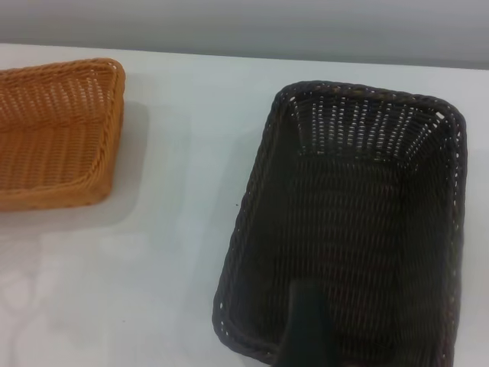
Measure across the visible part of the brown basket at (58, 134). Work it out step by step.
Physical span ≈ 19.3 cm
Edges: (62, 62), (62, 207)
Span in pixels = 207 - 62 = 145 px
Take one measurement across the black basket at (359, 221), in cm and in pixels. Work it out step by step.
Physical span ≈ 20.3 cm
Edges: (236, 220), (463, 232)
Span in pixels = sqrt((463 - 236)^2 + (232 - 220)^2) = 227 px
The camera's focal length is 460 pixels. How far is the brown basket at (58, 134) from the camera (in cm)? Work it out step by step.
Depth = focal length * physical span / span in pixels = 460 * 19.3 / 145 = 61.2 cm
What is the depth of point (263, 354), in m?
0.37
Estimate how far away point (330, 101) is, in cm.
52.5
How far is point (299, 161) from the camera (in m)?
0.57
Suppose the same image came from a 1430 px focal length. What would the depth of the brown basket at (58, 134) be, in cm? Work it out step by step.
Depth = focal length * physical span / span in pixels = 1430 * 19.3 / 145 = 190.3 cm
